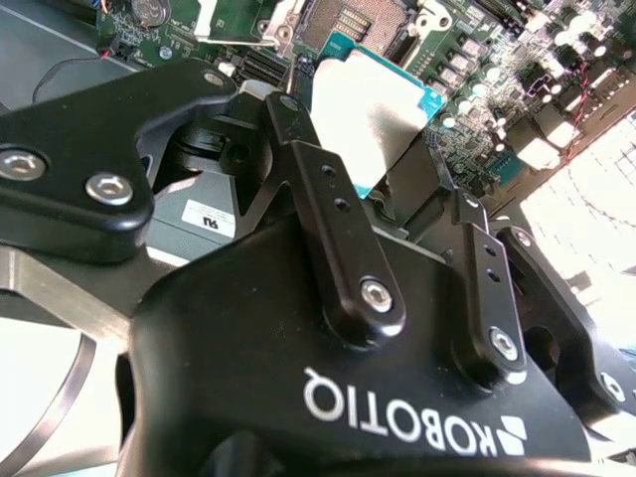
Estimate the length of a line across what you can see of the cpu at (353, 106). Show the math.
Real span ≈ 4.0 cm
Edge pixels: (315, 74), (405, 150)
Span in the image = sqrt((405 - 315)^2 + (150 - 74)^2) = 118 px
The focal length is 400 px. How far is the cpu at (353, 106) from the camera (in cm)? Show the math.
Depth = focal length * real span / span in the image = 400 * 4.0 / 118 = 13.6 cm
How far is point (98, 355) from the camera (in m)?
0.33
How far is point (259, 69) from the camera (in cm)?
26.0
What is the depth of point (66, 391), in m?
0.30
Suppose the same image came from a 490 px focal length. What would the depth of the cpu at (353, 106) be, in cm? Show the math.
Depth = focal length * real span / span in the image = 490 * 4.0 / 118 = 16.6 cm
